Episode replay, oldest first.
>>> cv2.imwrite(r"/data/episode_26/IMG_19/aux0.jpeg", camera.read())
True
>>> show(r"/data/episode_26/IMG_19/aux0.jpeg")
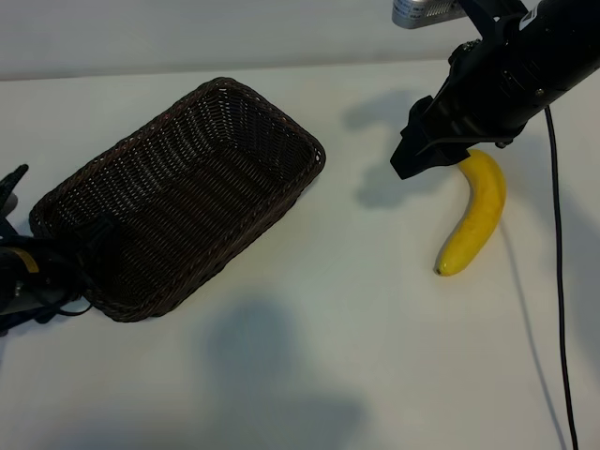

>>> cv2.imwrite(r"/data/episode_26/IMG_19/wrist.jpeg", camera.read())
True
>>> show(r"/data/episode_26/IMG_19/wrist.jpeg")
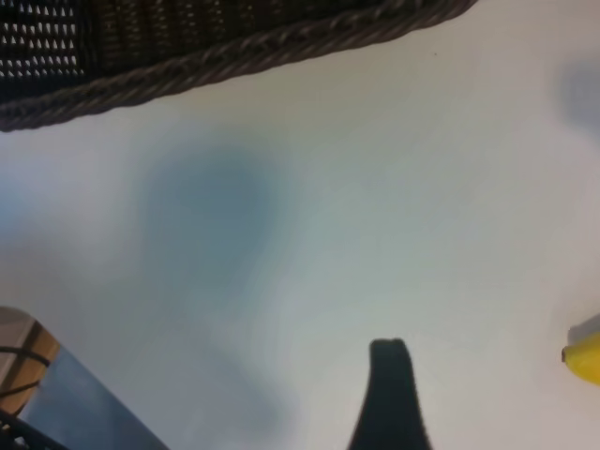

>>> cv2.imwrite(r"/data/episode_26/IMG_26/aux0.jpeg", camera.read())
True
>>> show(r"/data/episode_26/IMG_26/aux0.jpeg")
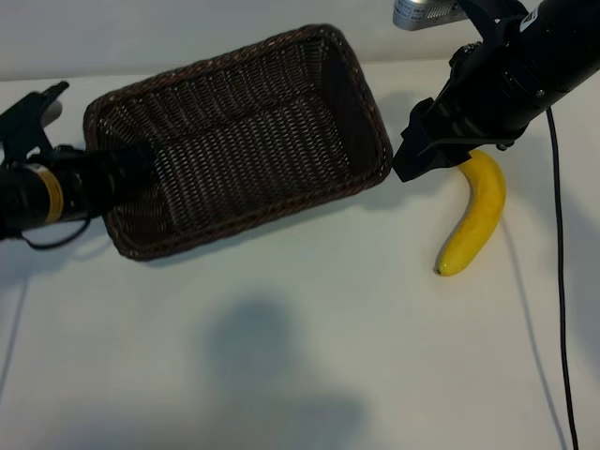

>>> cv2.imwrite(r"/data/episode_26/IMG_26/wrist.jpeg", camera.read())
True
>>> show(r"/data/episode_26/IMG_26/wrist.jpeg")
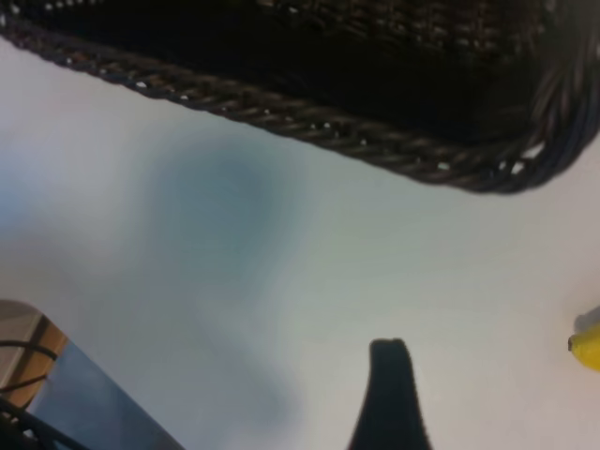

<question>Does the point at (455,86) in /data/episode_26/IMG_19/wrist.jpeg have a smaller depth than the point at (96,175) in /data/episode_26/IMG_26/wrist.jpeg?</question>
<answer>yep</answer>
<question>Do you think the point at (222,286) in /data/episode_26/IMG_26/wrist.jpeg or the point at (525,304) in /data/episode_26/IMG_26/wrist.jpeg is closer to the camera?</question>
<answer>point at (525,304) in /data/episode_26/IMG_26/wrist.jpeg</answer>
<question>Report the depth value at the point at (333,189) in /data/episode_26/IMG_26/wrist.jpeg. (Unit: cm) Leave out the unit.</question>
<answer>28.7</answer>
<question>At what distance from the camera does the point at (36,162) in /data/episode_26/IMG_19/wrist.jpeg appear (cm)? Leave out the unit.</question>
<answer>35.4</answer>
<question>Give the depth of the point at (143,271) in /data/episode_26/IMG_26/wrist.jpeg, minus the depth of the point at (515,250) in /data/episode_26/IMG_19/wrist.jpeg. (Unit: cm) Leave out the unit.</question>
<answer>6.9</answer>
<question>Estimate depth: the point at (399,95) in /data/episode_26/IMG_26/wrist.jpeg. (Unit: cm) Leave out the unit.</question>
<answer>26.4</answer>
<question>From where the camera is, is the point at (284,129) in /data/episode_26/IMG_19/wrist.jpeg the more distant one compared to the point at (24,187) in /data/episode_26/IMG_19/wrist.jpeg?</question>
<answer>nope</answer>
